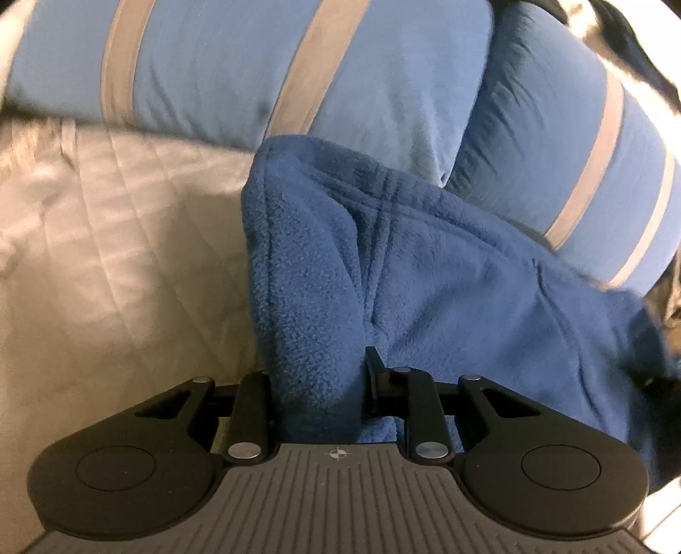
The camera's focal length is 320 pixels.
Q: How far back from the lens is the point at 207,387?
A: about 0.087 meters
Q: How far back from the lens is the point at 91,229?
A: about 0.202 meters
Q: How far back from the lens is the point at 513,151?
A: about 0.308 meters
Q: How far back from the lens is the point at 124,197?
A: about 0.233 meters
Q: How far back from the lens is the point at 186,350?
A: about 0.179 meters
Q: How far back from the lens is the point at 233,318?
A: about 0.205 meters
